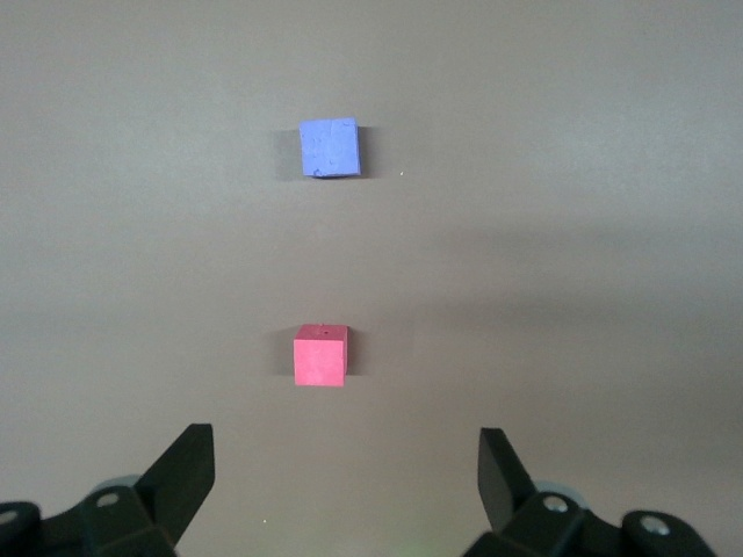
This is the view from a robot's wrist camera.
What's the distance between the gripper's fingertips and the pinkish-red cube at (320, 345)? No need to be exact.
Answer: Distance is 38 centimeters.
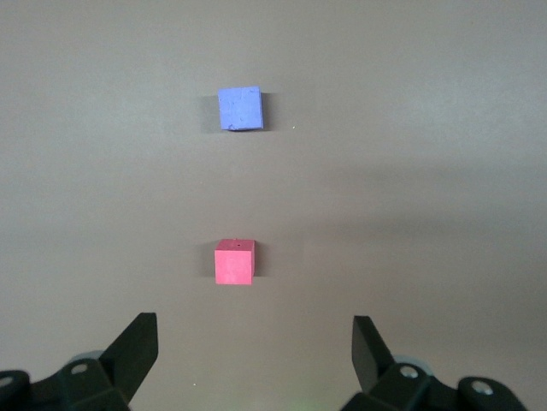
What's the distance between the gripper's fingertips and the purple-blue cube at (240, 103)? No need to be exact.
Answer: Distance is 40 centimeters.
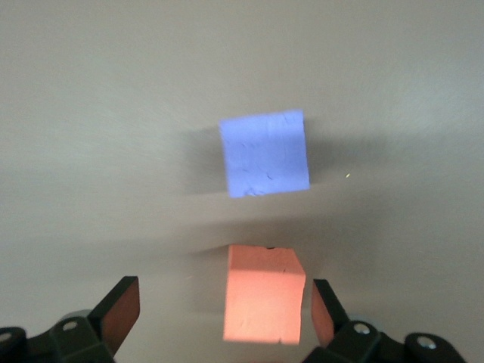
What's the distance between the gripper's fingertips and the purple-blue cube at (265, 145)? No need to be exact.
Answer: Distance is 11 centimeters.
